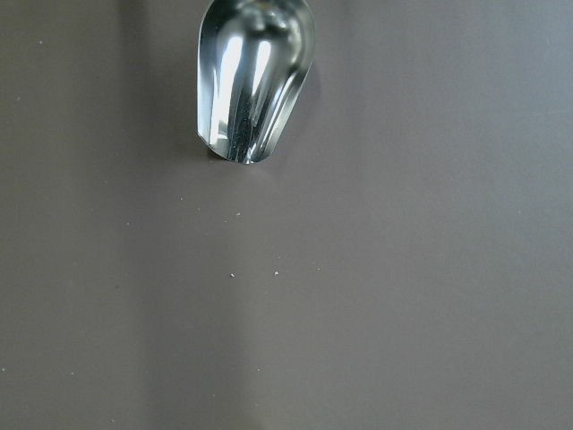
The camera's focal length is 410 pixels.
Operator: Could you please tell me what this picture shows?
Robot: The picture shows a shiny metal scoop at the top, over a plain dark grey surface with a few tiny pale specks on it.
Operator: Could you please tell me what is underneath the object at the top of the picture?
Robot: A plain dark grey surface
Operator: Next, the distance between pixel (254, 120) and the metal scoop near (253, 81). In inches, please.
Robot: 1.3
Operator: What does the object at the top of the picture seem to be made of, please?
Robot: Shiny metal, perhaps stainless steel
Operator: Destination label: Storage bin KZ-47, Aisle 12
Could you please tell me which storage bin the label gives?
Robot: KZ-47
